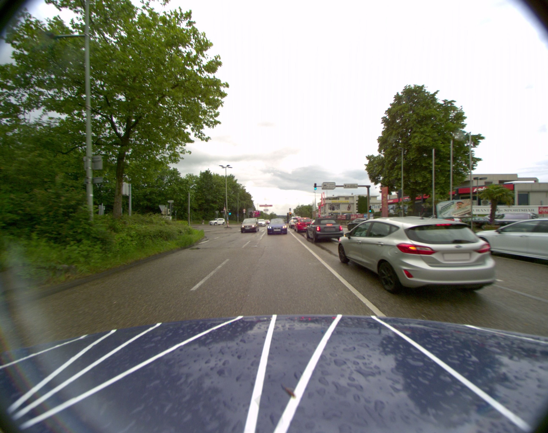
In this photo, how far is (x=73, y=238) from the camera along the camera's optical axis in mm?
5833

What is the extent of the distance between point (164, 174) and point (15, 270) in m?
44.0

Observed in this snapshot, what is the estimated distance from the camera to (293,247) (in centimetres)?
1060

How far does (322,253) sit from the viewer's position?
8.56 m

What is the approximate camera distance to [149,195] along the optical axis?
41148mm

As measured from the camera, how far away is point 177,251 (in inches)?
390

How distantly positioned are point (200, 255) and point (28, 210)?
17.6 feet

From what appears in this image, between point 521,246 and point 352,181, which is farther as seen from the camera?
point 352,181

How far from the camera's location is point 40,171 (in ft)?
23.0

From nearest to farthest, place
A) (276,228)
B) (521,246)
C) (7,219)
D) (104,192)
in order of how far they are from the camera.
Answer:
(7,219)
(521,246)
(276,228)
(104,192)

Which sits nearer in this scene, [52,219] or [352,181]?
[52,219]

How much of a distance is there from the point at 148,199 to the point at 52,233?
46670mm

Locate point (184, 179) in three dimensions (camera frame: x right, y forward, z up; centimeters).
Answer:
(-2149, 4586, 923)

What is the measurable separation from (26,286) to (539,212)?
1689 inches

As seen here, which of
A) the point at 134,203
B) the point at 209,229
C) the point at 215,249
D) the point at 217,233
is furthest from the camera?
the point at 134,203

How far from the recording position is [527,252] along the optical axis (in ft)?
20.3

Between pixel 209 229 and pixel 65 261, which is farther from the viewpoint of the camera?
pixel 209 229

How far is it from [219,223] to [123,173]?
36.5 m

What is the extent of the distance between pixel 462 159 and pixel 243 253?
87.9 feet

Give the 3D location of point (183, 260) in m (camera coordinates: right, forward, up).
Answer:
(-3.81, 8.02, -1.74)

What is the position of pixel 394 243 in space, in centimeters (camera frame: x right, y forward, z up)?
(229, 370, -47)

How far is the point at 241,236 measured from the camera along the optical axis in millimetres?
17969

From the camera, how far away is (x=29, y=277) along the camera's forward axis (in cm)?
432
